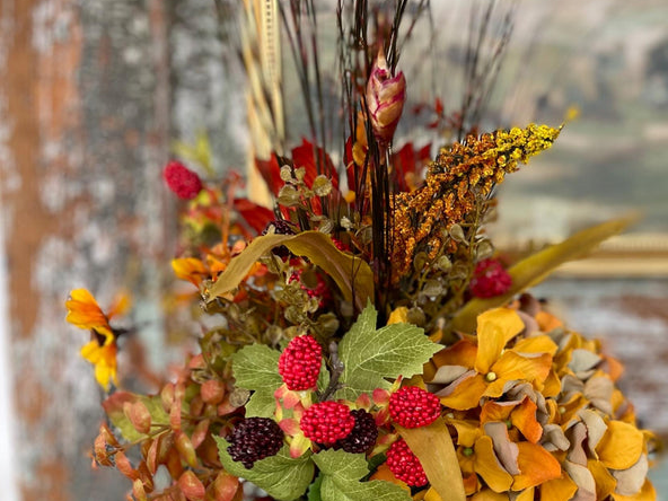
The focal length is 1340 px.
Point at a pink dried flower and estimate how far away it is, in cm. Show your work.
Position in the image: (385, 99)
Opposite edges: (381, 52), (384, 146)
Size in pixels = sqrt((384 - 381)^2 + (146 - 52)^2) = 94 px
Real size: about 4.6 cm
Distance = focal length * real size / size in pixels = 1340 * 4.6 / 94 = 65.6 cm
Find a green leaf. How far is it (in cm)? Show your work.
Position in the image: (309, 251)
Opposite edges: (230, 261), (370, 266)
Size in pixels = sqrt((370 - 230)^2 + (266 - 261)^2) = 140 px
Real size: about 7.6 cm
Distance = focal length * real size / size in pixels = 1340 * 7.6 / 140 = 72.7 cm
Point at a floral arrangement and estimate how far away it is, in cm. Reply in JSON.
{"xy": [375, 295], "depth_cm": 77.5}
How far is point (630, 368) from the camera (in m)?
1.198
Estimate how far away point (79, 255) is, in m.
1.165
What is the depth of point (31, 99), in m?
1.134
